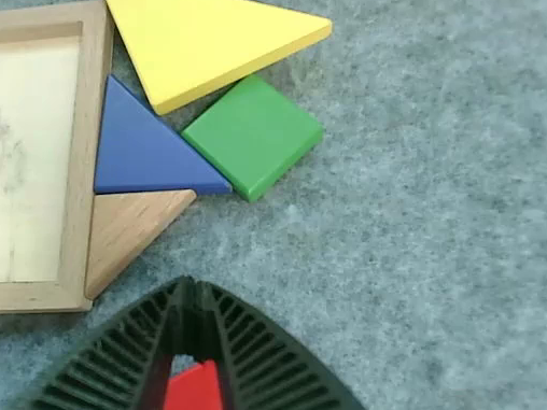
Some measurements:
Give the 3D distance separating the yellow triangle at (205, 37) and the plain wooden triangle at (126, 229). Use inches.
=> 2.9 inches
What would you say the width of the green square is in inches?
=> 1.3 inches
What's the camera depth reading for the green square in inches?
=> 6.4 inches
